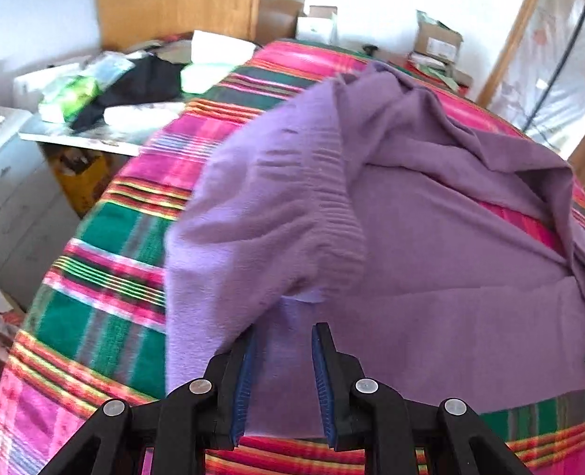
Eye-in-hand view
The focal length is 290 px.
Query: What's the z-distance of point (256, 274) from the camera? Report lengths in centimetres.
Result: 12.2cm
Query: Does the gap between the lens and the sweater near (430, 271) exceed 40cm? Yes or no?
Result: no
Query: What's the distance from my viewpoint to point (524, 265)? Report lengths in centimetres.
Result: 21.3cm
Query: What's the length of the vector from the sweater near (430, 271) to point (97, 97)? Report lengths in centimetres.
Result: 64.7cm
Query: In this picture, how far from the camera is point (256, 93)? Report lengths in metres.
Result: 0.308m
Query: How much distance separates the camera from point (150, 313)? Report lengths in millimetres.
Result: 153mm
